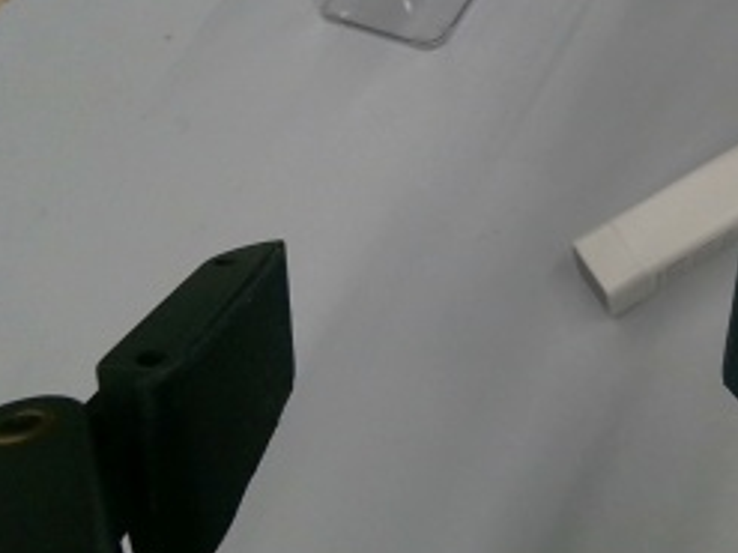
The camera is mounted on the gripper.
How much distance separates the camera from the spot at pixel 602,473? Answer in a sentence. Relative to the camera, the spot at pixel 602,473 sits at a depth of 6.5 in.
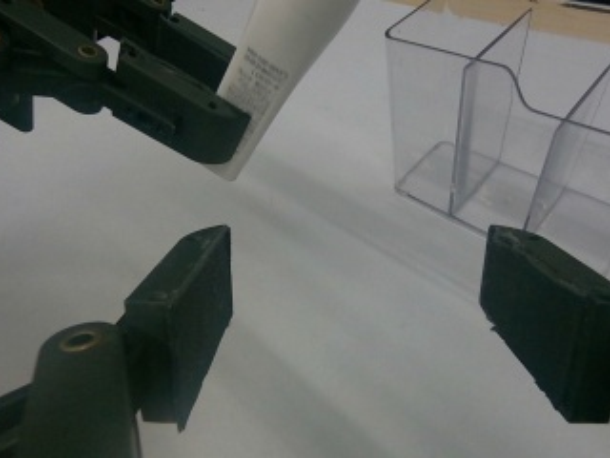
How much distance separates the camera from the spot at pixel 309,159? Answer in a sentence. Relative to the camera, the spot at pixel 309,159 sits at a depth of 11.8 in.
